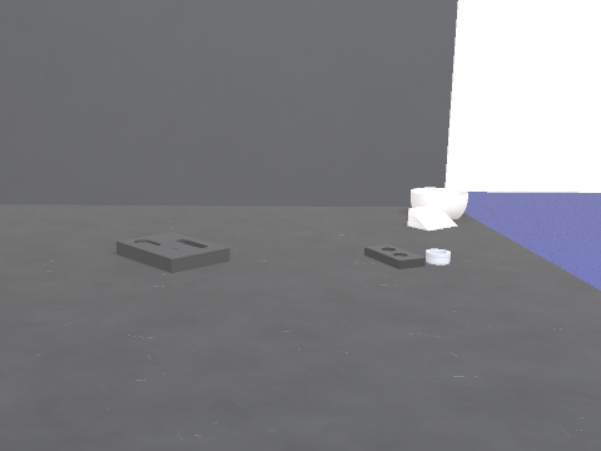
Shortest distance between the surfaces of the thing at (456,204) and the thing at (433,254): 28.2 cm
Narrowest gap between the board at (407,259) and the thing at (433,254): 1.5 cm
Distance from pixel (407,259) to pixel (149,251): 34.1 cm
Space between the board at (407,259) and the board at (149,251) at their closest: 19.6 cm
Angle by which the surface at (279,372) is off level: 0 degrees
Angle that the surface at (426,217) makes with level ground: 33 degrees
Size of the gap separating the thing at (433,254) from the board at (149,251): 27.0 cm
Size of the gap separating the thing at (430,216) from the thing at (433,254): 19.2 cm
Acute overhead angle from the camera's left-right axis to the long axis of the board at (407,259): 61 degrees
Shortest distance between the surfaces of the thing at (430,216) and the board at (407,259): 18.1 cm
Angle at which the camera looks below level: 12 degrees
